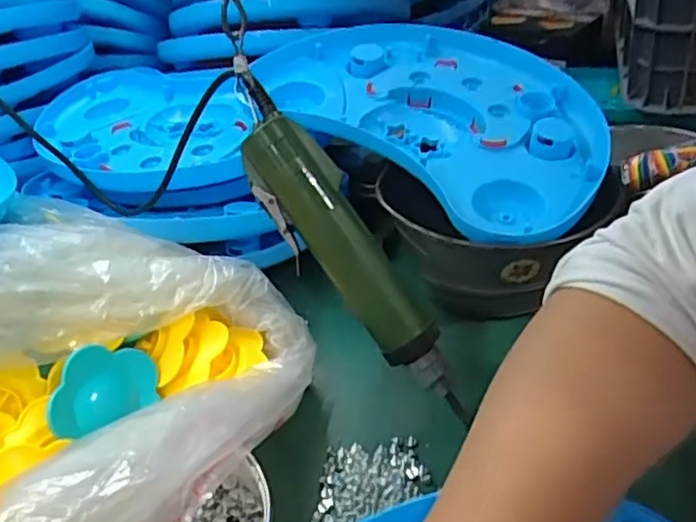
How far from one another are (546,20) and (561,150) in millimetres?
370

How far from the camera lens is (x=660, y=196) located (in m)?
0.326

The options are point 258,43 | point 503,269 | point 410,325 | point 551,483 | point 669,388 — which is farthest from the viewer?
point 258,43

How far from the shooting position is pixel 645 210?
1.078ft

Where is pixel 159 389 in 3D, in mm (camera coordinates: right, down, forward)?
(-135, 92, 459)

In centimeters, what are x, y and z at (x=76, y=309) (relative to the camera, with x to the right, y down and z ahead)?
(-18.5, 3.3, 43.3)

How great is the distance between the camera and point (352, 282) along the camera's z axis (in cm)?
43.9

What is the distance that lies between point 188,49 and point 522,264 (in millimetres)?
467

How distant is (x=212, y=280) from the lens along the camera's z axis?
495 millimetres

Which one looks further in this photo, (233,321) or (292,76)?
(292,76)

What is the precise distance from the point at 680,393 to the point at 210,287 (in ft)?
1.045

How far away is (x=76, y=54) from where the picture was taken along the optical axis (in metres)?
0.732

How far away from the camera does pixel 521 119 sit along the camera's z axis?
572 mm

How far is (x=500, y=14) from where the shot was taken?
90.5 cm

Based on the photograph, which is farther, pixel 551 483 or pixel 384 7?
pixel 384 7

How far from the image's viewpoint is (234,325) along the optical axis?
50.1 cm

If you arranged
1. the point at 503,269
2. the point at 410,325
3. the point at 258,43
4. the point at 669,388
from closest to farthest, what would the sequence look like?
the point at 669,388 → the point at 410,325 → the point at 503,269 → the point at 258,43

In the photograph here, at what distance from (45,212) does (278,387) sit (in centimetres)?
24.5

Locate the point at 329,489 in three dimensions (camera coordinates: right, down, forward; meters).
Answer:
(-0.012, 0.148, 0.421)

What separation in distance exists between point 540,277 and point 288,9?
1.338ft

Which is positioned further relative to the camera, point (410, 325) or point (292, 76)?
point (292, 76)

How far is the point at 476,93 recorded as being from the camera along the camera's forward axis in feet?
1.992

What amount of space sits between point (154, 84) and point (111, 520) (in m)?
0.521
